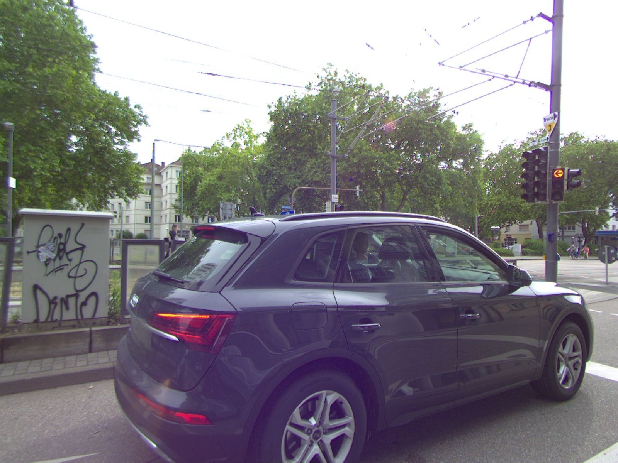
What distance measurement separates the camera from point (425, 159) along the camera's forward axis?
37128 mm

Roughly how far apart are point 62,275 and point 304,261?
3.09 meters

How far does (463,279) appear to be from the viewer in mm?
3008

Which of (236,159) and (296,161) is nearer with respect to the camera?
(296,161)

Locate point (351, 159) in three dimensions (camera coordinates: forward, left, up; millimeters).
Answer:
(36846, -4077, 6629)

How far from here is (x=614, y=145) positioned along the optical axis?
6640cm

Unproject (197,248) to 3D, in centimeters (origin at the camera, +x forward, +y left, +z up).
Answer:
(297, 87, -13)

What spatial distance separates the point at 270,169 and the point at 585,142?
160 feet

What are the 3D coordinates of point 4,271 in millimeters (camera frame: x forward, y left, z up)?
(3752, 3070, -388)

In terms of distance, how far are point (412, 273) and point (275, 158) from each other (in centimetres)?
4530

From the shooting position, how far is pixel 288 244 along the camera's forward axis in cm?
231

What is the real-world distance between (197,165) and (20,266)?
69781mm

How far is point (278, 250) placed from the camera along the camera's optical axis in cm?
225

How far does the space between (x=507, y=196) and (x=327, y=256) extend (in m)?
80.6

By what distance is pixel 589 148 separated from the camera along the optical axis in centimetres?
5911

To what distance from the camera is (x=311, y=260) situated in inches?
98.9

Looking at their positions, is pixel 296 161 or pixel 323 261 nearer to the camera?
pixel 323 261

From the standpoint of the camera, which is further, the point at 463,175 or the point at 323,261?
the point at 463,175

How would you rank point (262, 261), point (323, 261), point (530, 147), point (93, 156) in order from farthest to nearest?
1. point (93, 156)
2. point (530, 147)
3. point (323, 261)
4. point (262, 261)

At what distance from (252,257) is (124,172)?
33563mm

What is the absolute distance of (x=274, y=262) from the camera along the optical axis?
2211 mm

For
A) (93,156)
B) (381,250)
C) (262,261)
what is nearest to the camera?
(262,261)

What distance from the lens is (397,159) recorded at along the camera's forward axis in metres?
38.0
